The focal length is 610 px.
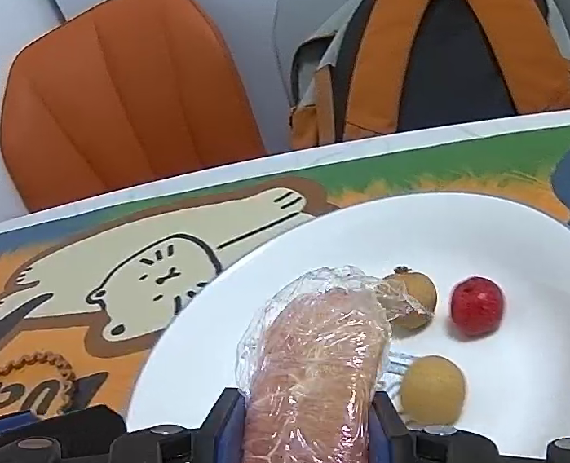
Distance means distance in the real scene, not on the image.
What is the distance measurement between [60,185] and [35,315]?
2.293ft

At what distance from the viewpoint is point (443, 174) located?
39.1 centimetres

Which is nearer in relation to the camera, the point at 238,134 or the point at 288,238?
the point at 288,238

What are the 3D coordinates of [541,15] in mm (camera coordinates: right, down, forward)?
(273, -235, 584)

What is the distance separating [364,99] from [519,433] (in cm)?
52.2

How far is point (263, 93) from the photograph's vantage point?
1126mm

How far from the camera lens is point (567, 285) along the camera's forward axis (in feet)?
0.734

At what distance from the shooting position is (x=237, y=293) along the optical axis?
0.307 m

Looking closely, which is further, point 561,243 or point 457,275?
point 457,275

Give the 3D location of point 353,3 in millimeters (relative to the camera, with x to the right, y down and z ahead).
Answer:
(89, -304, 768)

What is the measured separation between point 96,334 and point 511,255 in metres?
0.278

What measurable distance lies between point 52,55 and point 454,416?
1.101 metres

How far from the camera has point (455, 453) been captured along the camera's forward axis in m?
0.088

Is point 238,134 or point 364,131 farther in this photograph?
point 238,134

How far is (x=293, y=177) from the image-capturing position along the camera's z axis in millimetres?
473

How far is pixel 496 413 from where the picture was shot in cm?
21.8

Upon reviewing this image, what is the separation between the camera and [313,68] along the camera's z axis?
78.5 centimetres
